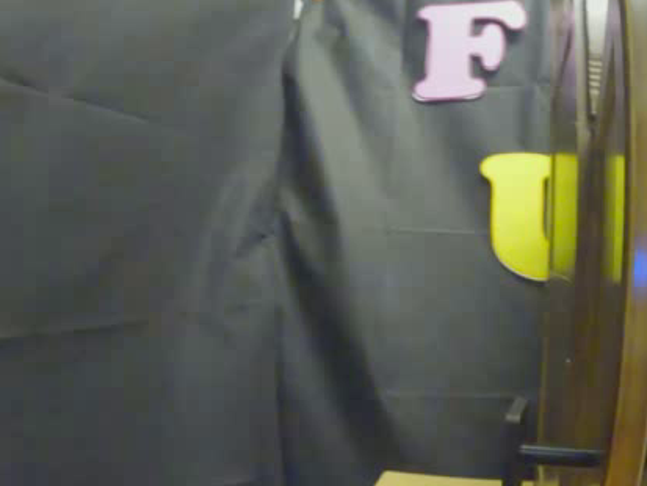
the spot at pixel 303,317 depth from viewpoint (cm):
58
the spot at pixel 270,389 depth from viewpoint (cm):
59
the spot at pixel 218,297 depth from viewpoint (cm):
54
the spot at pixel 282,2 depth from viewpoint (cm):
67
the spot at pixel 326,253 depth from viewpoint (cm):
58
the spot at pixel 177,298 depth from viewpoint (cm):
50
